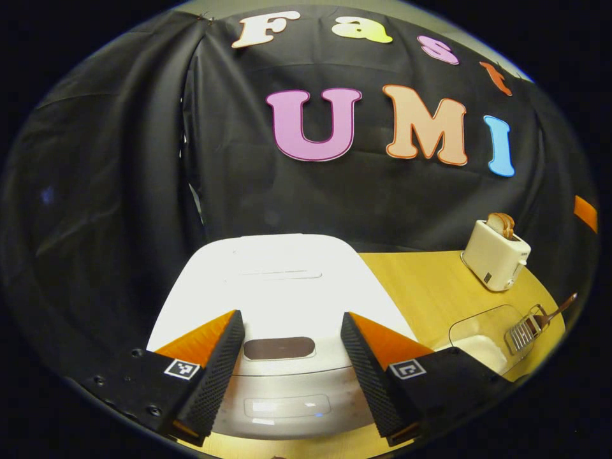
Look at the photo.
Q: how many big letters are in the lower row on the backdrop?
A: three letters
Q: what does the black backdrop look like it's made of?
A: fabric
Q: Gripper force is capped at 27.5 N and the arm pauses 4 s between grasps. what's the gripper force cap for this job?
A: The gripper force is capped at 27.5 N.
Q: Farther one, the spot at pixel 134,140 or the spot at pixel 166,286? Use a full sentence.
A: Comparing the spot at pixel 166,286 and the spot at pixel 134,140, the more distant object is the spot at pixel 166,286.
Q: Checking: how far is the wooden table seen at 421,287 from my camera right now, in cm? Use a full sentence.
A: The estimated depth of the wooden table seen at 421,287 from the camera is 44.2 cm.
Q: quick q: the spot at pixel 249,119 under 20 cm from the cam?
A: no
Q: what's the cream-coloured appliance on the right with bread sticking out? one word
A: Toaster
